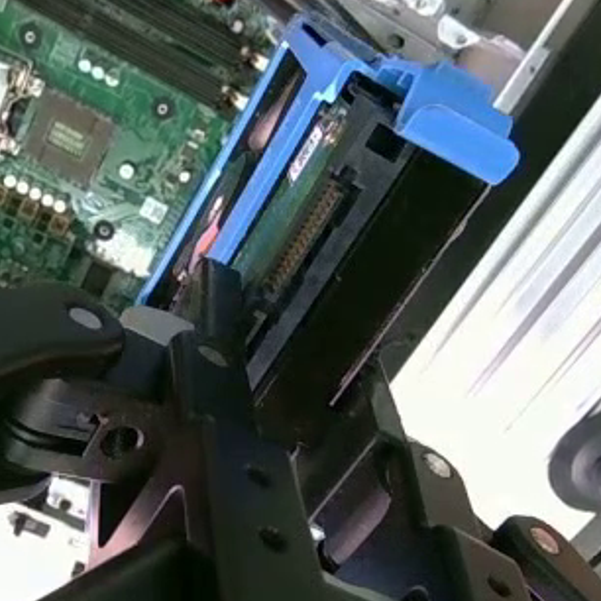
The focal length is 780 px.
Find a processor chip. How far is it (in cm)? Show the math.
Pixel: (69, 134)
Edges: (31, 120), (104, 156)
Apparent size = sqrt((104 - 31)**2 + (156 - 120)**2) = 81 px
Real size ~ 4.2 cm
Depth = focal length * real size / apparent size = 780 * 4.2 / 81 = 40.4 cm
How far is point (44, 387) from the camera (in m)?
0.10
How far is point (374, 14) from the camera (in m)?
0.38
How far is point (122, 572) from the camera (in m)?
0.08
